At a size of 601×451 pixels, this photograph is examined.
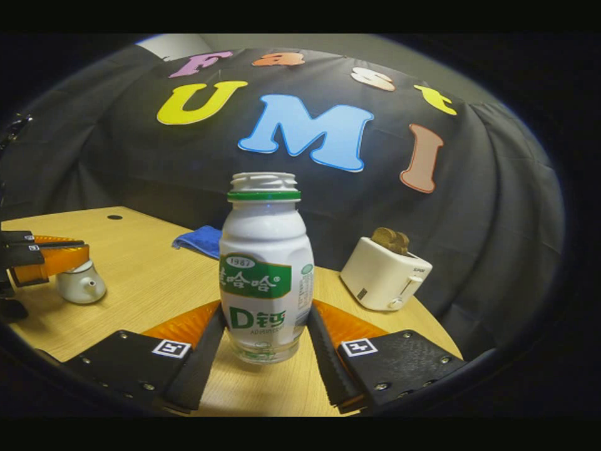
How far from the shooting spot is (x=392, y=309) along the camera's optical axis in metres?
0.37

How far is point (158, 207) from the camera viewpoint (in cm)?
57.4

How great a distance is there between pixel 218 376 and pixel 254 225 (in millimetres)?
175

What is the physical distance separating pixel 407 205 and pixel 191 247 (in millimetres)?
599

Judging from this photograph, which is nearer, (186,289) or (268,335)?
(268,335)

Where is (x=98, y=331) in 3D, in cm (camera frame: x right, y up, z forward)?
(-20.2, -12.1, 10.3)

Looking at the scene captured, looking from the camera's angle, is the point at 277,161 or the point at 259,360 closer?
the point at 259,360

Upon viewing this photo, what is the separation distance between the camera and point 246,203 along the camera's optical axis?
0.10 meters

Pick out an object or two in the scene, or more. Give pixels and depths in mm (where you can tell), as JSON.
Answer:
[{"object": "table", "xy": [144, 282], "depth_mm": 231}, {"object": "teapot", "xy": [80, 287]}]

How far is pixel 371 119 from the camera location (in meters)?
0.50

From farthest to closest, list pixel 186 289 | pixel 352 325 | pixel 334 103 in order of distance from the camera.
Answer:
pixel 334 103 → pixel 186 289 → pixel 352 325

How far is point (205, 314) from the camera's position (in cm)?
10.4

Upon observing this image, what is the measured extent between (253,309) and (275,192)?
70 mm

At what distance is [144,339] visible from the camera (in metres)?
0.06

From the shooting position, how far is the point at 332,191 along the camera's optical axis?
0.55 m

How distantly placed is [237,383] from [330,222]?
49.0 centimetres

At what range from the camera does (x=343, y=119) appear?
50.3cm

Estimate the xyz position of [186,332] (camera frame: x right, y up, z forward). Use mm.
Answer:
(-55, -61, 78)
